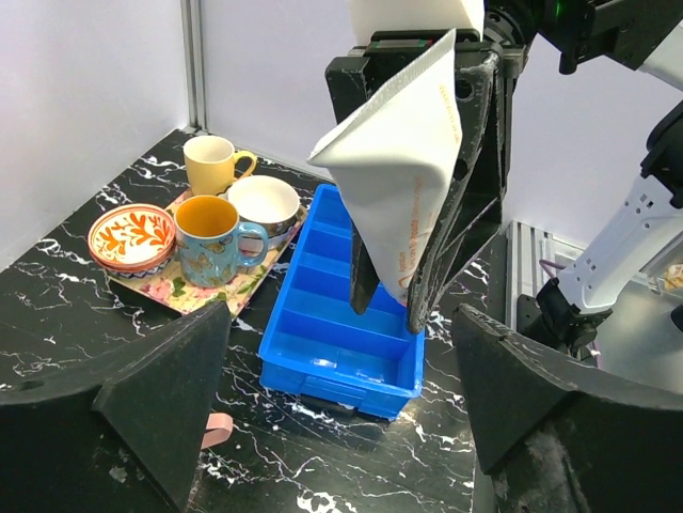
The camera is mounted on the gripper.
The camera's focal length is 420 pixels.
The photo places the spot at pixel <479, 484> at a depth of 520mm.
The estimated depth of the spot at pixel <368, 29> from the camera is 189mm.
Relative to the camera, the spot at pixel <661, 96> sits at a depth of 663mm.
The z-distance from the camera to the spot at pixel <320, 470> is 494mm.
